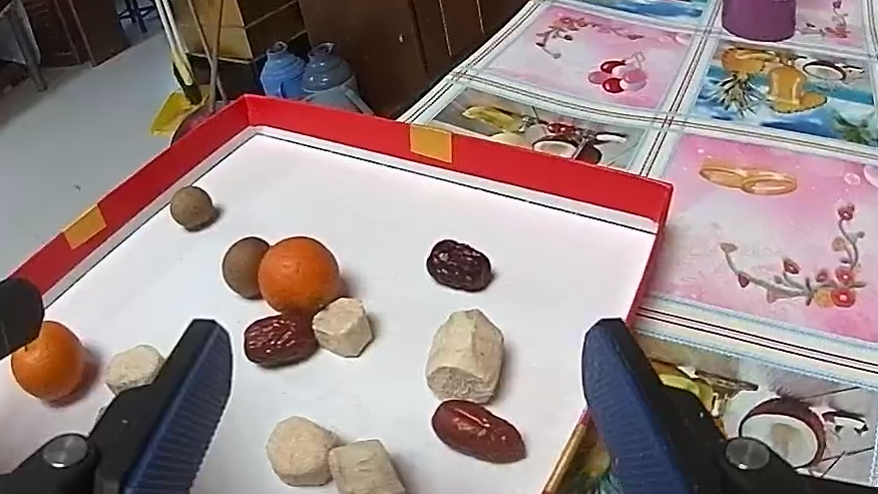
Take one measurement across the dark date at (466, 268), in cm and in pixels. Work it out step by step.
Real size ≈ 2.9 cm
Edge pixels: (428, 256), (494, 278)
Size in the image = sqrt((494 - 428)^2 + (278 - 256)^2) = 70 px
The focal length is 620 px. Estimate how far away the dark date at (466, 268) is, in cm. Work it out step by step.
Depth = focal length * real size / size in the image = 620 * 2.9 / 70 = 25.7 cm
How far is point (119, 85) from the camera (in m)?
2.978
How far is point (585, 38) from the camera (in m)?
0.454
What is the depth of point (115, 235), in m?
0.316
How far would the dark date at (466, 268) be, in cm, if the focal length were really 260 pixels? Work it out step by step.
Depth = focal length * real size / size in the image = 260 * 2.9 / 70 = 10.8 cm
